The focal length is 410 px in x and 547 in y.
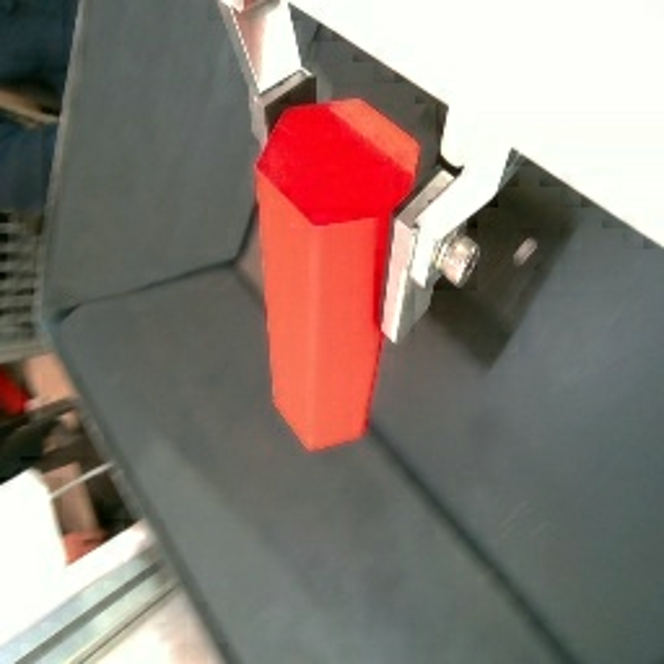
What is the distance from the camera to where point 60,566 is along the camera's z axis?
0.40 meters

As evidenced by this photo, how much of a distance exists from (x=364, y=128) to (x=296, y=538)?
32.8 centimetres

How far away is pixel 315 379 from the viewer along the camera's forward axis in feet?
0.48

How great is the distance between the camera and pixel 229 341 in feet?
1.56

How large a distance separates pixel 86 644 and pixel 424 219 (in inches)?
16.86

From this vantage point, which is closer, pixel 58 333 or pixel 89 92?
pixel 89 92

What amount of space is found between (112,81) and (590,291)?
471 mm

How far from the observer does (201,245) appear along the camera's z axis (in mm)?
494

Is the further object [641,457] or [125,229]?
[125,229]

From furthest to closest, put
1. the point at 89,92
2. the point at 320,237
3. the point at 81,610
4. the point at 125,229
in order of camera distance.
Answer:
the point at 125,229 > the point at 89,92 > the point at 81,610 > the point at 320,237

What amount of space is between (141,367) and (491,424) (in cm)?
38.1

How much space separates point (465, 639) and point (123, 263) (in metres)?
0.48

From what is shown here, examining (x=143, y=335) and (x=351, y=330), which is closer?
(x=351, y=330)

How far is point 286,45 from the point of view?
13.1 centimetres

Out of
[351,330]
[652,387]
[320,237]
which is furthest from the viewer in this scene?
[652,387]

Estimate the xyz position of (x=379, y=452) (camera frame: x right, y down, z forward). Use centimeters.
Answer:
(5.6, 9.2, 41.3)

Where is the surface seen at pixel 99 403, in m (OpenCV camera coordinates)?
(-0.256, 0.061, 0.457)

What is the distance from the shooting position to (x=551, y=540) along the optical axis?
1.133 feet

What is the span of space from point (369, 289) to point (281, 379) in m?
0.06

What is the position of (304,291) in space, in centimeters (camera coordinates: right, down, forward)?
(-0.6, -0.9, 12.3)

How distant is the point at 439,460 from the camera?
39.3 centimetres

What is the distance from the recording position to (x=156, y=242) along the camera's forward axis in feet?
1.60

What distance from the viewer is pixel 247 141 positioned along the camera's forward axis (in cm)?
45.0
